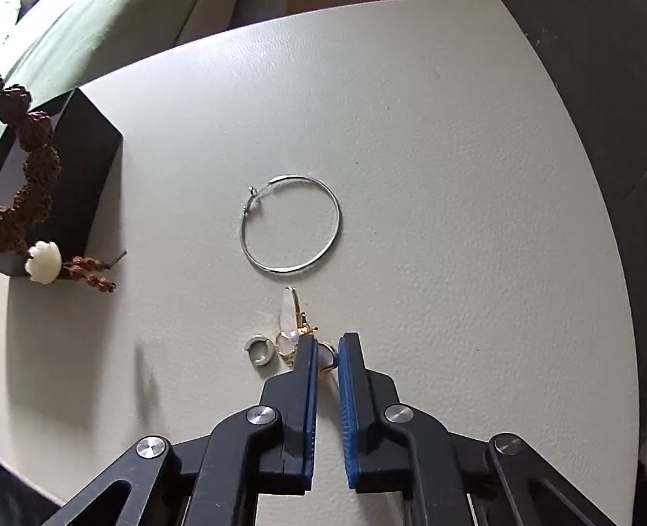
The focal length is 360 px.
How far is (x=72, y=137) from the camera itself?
18.0 centimetres

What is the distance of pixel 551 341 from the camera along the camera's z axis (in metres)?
0.12

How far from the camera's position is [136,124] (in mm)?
224

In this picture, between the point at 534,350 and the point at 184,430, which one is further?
the point at 184,430

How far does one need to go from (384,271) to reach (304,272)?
0.04 meters

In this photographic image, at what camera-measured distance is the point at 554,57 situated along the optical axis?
1.879 feet

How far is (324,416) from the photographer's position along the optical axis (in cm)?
13.4

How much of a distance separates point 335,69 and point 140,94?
0.529 feet

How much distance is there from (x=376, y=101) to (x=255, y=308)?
4.98 inches

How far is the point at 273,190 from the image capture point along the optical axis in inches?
6.92

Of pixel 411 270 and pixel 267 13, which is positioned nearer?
pixel 411 270

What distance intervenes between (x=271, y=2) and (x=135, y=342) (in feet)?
4.11

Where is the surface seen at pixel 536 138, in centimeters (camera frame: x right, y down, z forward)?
(10.8, -6.3, 15.0)

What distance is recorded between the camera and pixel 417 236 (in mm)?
150

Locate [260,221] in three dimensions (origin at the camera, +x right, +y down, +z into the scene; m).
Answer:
(-0.031, -0.020, 0.171)

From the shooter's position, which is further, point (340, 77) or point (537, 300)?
point (340, 77)

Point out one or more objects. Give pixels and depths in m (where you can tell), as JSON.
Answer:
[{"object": "black box", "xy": [88, 158], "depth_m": 0.198}, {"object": "small silver ring", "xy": [259, 352]}, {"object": "silver hoop", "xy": [291, 225]}, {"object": "white table", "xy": [435, 146], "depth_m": 0.163}, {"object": "crystal earring", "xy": [288, 314], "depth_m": 0.152}, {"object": "small gold earring", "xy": [326, 355]}]

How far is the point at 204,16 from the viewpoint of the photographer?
666 millimetres
